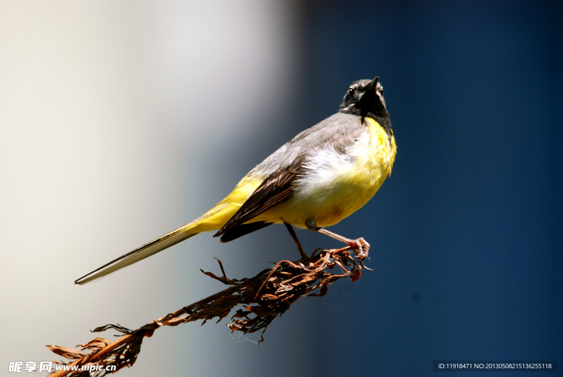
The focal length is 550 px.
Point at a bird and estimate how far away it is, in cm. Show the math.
Pixel: (299, 182)
Edge pixels: (76, 283), (392, 130)
Size in pixels = √((392 - 76)² + (283 - 130)²) = 351 px
Real size ≈ 16.9 cm
Depth = focal length × real size / size in pixels = 550 × 16.9 / 351 = 26.5 cm
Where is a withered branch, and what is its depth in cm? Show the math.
Pixel: (217, 306)
Edge pixels: (51, 373), (362, 258)
Size in pixels = √((362 - 51)² + (373 - 258)²) = 332 px
Real size ≈ 12.9 cm
Depth = focal length × real size / size in pixels = 550 × 12.9 / 332 = 21.4 cm
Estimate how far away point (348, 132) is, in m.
0.276
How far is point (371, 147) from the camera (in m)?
0.269
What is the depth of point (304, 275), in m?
0.215
